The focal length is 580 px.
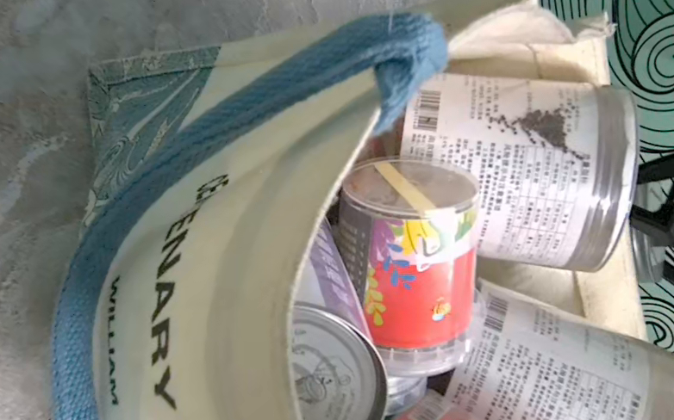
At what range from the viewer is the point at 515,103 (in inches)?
10.58

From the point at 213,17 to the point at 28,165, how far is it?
0.186m

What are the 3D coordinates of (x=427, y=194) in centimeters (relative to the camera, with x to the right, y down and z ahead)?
(3.5, -0.5, 23.4)

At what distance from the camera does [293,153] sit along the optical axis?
136 millimetres

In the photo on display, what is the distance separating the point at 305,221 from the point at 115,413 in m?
0.097

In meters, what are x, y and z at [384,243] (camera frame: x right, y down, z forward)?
(0.017, 0.013, 0.225)

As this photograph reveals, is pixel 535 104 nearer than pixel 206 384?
No

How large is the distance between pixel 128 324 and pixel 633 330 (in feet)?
0.991

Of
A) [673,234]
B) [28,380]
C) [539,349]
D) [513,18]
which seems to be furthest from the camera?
[673,234]

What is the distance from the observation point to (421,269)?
0.743 ft

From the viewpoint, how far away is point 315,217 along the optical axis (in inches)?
4.80

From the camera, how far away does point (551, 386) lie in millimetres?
280

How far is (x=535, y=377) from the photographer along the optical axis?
0.924ft

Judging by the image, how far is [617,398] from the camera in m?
0.276

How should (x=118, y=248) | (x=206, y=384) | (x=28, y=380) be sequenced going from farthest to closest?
(x=28, y=380) > (x=118, y=248) > (x=206, y=384)

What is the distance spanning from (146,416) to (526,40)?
19.6cm

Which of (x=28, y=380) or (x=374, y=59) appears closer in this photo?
(x=374, y=59)

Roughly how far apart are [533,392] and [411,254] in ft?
0.352

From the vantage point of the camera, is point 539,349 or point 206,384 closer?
point 206,384

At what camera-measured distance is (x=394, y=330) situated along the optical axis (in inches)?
9.20

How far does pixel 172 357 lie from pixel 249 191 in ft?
0.146

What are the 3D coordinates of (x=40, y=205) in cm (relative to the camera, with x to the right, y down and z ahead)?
(-15.4, -0.2, 28.7)

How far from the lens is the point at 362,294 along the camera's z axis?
0.233 metres
